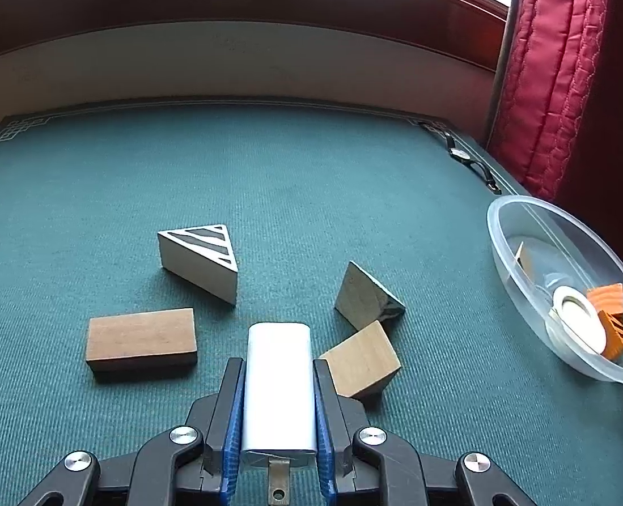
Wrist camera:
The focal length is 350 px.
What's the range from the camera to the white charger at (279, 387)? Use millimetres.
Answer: Approximately 96 mm.
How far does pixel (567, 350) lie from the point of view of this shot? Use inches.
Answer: About 7.5 in.
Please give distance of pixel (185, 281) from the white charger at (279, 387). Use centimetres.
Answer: Around 13.7 cm.
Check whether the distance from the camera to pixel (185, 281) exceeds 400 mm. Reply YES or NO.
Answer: NO.
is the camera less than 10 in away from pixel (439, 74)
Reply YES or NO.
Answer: NO.
